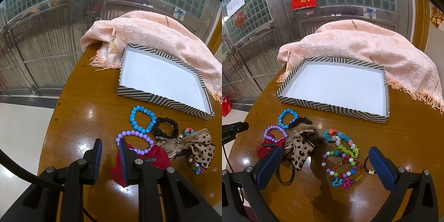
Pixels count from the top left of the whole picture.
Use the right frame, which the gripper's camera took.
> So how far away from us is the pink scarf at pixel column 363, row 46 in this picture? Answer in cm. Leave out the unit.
35.6
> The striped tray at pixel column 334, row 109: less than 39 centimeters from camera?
yes
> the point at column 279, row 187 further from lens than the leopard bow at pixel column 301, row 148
yes
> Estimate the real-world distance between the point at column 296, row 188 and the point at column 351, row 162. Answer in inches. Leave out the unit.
5.2
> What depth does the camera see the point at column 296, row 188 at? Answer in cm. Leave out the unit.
17.1
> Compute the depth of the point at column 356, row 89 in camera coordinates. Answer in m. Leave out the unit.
0.323
